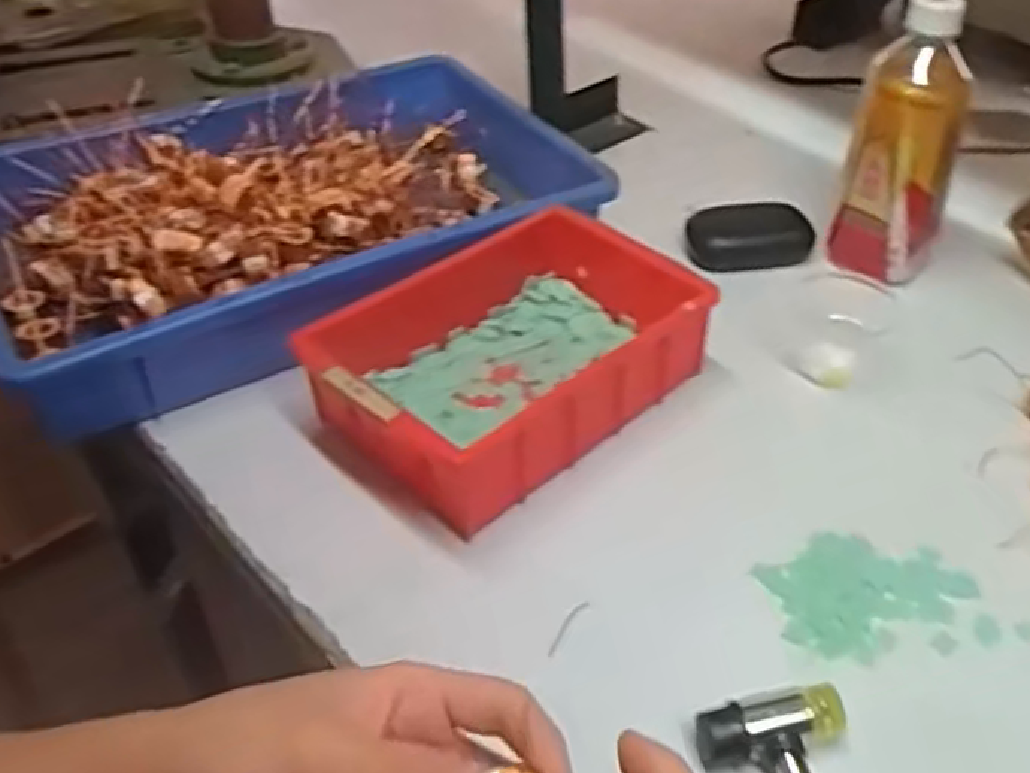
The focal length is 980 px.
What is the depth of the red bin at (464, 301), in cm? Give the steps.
Opposite edges: (369, 459), (663, 254)
Actual size ≈ 20.0 cm
Apparent size = sqrt((663 - 369)^2 + (459 - 254)^2) = 358 px
Distance = focal length * actual size / apparent size = 980 * 20.0 / 358 = 54.7 cm
